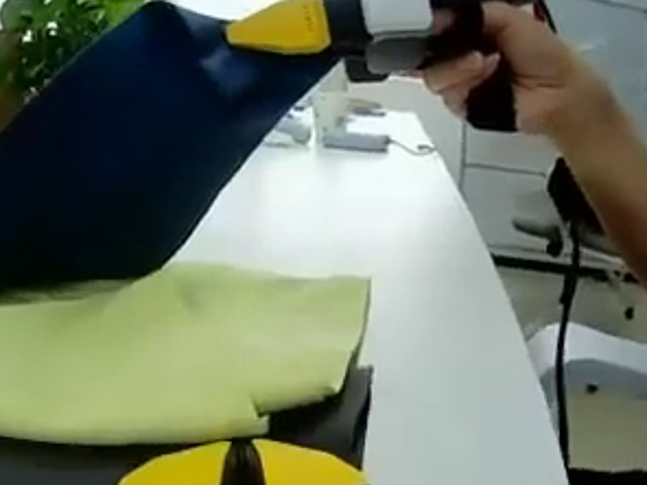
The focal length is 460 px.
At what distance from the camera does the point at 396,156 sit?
0.674 meters

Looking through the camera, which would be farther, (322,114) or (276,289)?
(322,114)

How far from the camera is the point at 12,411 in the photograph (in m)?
0.113

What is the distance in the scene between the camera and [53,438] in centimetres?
11.0

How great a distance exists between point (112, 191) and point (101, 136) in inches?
1.05

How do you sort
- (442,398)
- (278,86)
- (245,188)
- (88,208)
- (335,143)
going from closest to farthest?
(442,398), (88,208), (278,86), (245,188), (335,143)

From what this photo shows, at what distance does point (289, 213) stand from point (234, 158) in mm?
150

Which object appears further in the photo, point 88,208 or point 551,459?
point 88,208

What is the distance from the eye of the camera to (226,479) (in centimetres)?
8.5

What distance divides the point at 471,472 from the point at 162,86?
193mm

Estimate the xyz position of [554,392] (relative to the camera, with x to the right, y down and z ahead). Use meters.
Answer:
(0.187, 0.116, 0.319)

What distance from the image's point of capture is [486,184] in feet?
6.830

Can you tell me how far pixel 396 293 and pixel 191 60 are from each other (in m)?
0.154

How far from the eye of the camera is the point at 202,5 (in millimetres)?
2242

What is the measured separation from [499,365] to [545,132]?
6.05 inches

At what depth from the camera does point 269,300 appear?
211 millimetres

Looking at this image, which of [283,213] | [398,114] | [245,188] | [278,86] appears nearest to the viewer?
[278,86]

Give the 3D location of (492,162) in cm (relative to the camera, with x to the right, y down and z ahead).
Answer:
(80.4, -36.6, 203.9)

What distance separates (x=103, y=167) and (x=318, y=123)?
625 millimetres

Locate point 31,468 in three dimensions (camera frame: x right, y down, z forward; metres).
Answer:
(-0.082, 0.067, 0.102)

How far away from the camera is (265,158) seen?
1.981ft

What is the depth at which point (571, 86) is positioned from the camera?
230 mm

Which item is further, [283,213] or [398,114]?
[398,114]
